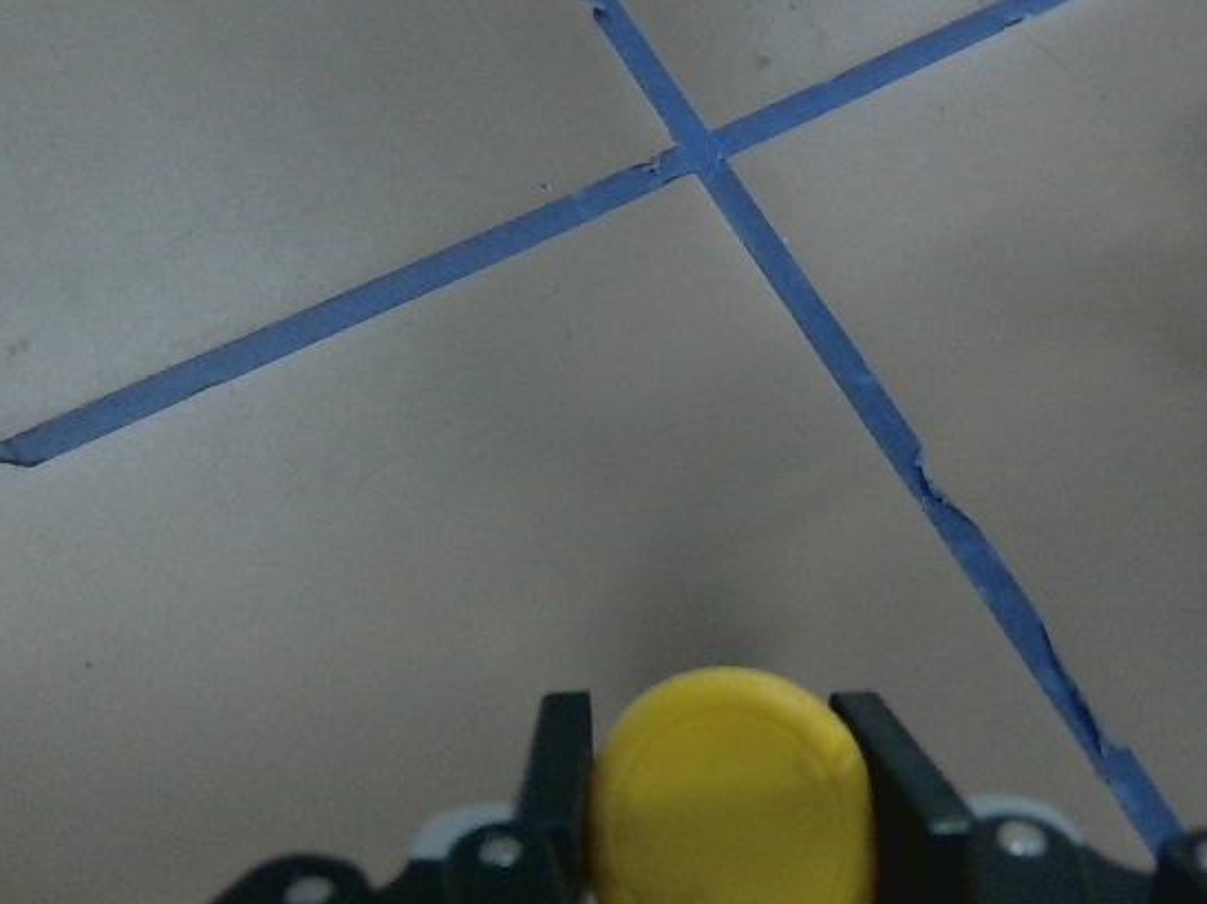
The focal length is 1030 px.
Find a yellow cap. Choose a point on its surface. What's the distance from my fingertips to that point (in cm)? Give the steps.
Where the fingertips would meet: pixel (713, 757), depth ≈ 16.0 cm
Yellow cap: pixel (729, 790), depth ≈ 13.3 cm
Forward = object depth − fingertip depth = 13.3 − 16.0 = -2.7 cm
Right of the fingertips ≈ 0.0 cm
Down from the fingertips ≈ -0.5 cm
Distance = √(forward² + right² + down²) = √((-2.7)² + 0.0² + (-0.5)²) = 2.7 cm
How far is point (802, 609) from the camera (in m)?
0.248
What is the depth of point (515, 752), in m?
0.233
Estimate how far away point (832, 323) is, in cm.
27.8
